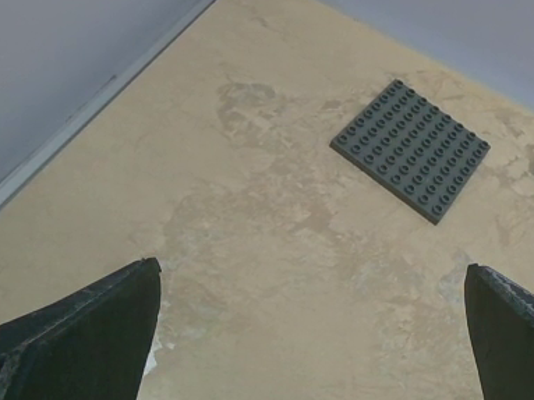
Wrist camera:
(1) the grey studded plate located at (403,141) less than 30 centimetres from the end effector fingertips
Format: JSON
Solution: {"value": false}
